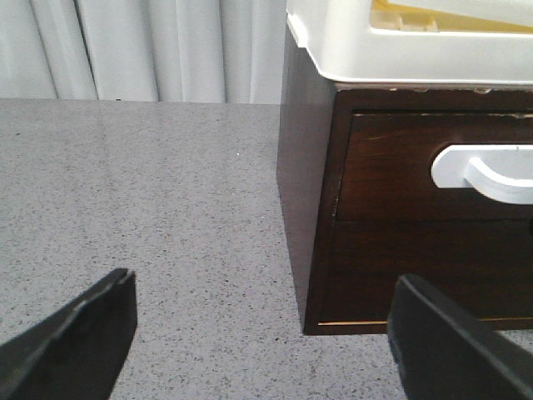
Prompt: Suppose the image is mirrored across its horizontal midline. Is the white bin at column 400, row 50 then left or right of centre?
Response: right

Prompt: For the part of the white bin at column 400, row 50 to be kept by the crop, which half of the frame should be trimmed off, left or right?
Response: left

Prompt: When the drawer at column 391, row 166 is dragged toward the photo's centre, which side of it leads, left or right?
Response: left

